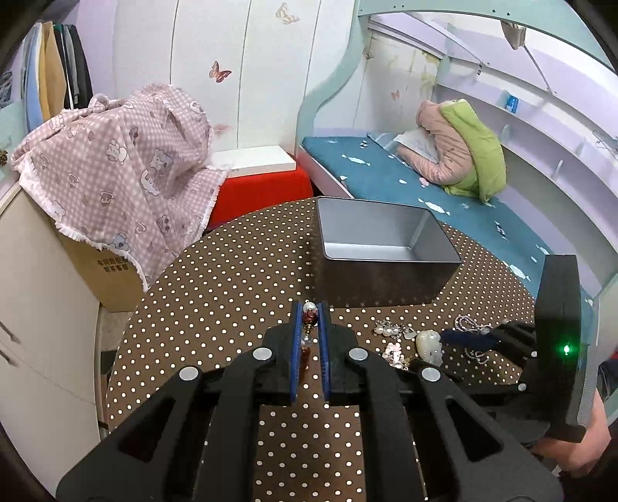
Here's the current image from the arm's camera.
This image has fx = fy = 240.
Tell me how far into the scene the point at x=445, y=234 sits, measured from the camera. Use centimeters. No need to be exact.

about 23 centimeters

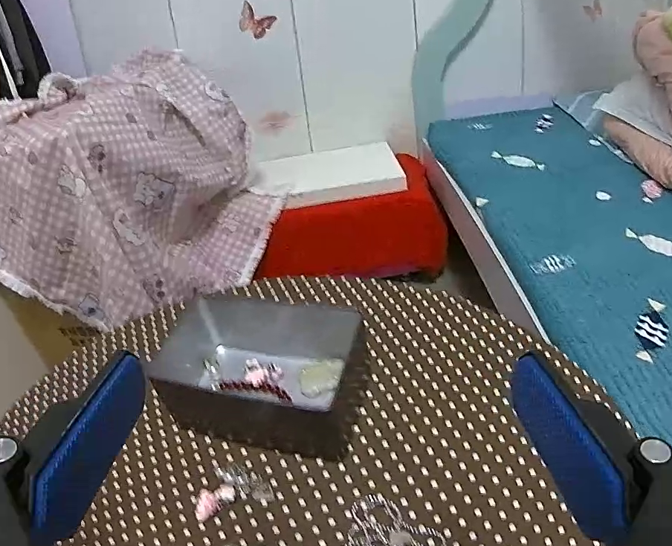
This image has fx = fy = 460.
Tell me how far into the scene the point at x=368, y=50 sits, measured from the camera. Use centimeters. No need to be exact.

about 138 centimeters

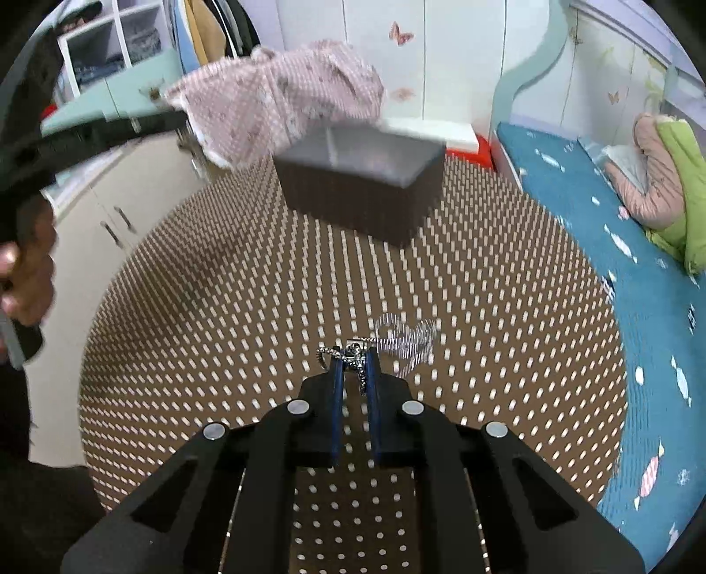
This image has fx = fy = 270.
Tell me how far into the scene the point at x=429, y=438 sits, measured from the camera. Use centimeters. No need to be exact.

about 6 centimeters

